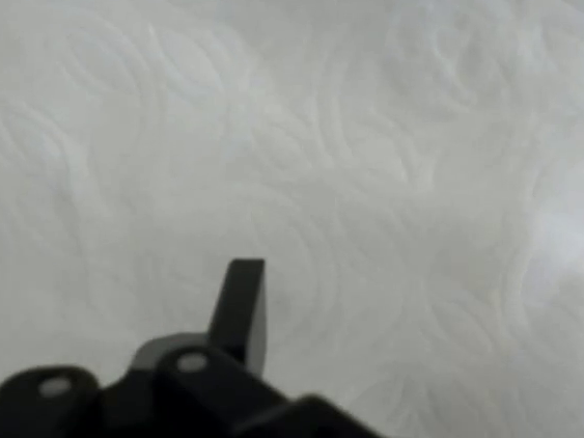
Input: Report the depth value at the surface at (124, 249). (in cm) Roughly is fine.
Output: 25
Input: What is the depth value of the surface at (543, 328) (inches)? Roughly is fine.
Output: 9
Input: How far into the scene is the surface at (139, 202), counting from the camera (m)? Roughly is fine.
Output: 0.24
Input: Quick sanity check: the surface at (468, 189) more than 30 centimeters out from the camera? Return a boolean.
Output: false
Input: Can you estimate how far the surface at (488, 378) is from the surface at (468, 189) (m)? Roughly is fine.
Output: 0.06
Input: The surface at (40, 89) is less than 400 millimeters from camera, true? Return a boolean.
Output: true
